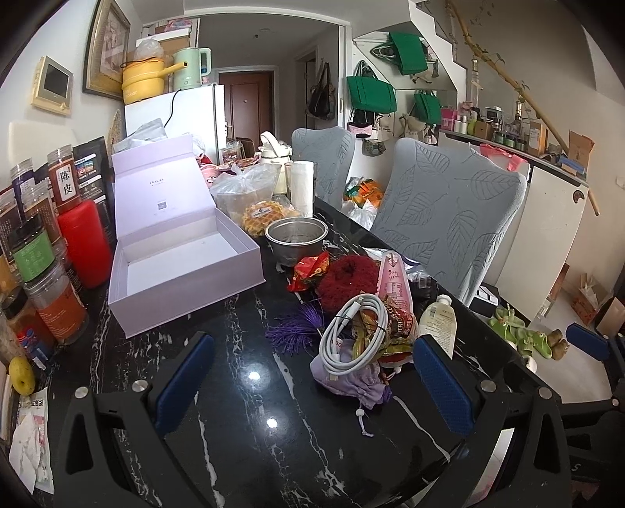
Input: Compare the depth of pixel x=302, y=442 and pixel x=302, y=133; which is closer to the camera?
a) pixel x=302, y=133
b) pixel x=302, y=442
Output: b
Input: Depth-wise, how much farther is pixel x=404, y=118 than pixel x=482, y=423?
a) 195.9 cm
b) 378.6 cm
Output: a
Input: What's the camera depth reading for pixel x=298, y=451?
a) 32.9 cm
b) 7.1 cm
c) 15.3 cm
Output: c
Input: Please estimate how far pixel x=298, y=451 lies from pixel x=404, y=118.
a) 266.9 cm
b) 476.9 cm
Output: a
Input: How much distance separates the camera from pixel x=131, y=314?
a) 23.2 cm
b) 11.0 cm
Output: a
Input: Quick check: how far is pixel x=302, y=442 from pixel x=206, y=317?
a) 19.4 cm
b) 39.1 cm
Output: a
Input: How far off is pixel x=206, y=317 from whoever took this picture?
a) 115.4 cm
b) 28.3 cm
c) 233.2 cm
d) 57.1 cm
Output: b
